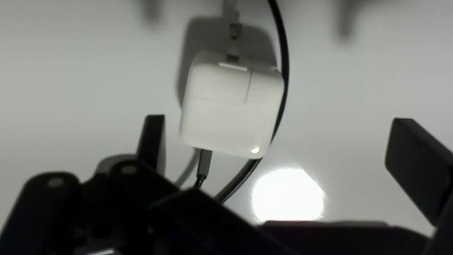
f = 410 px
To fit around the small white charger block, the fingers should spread 4.5 centimetres.
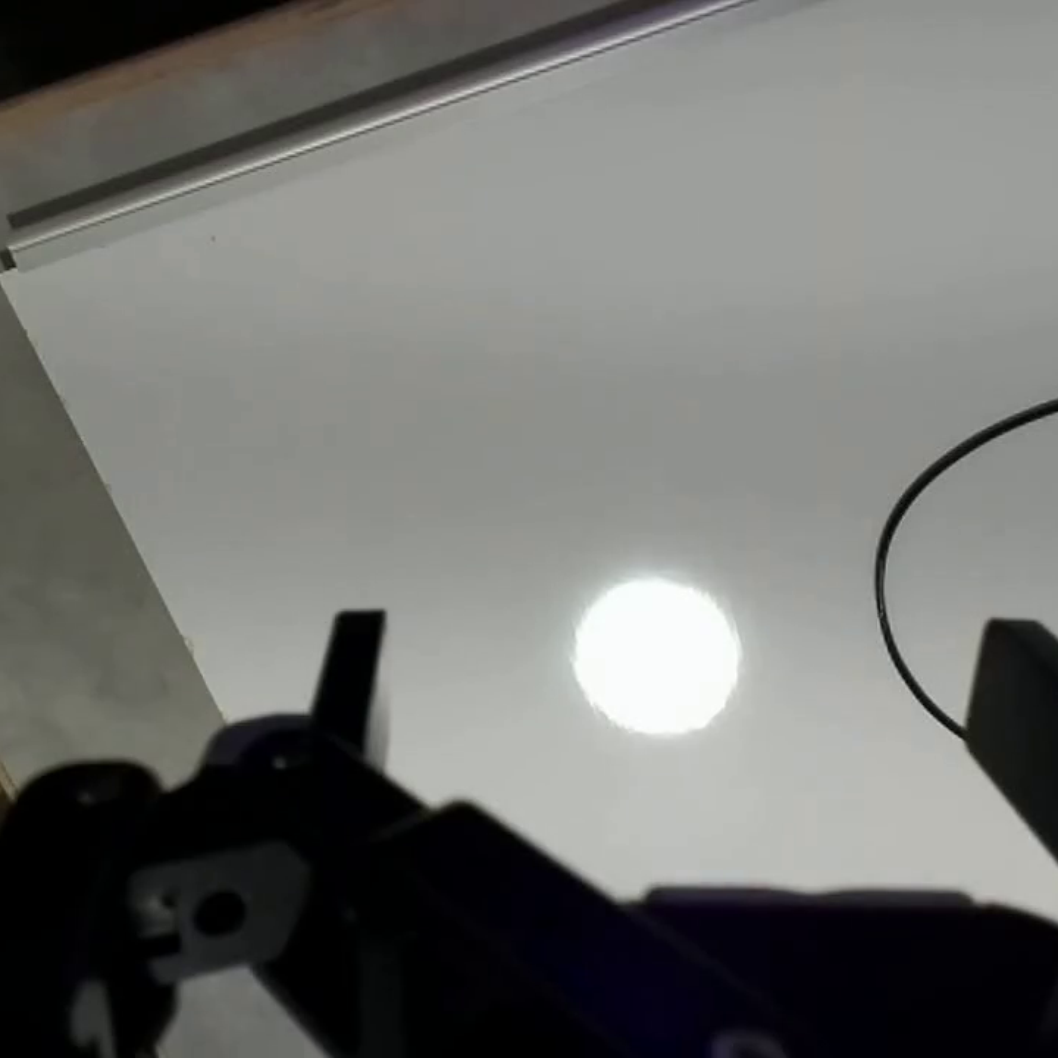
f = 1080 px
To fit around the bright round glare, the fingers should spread 8.7 centimetres.
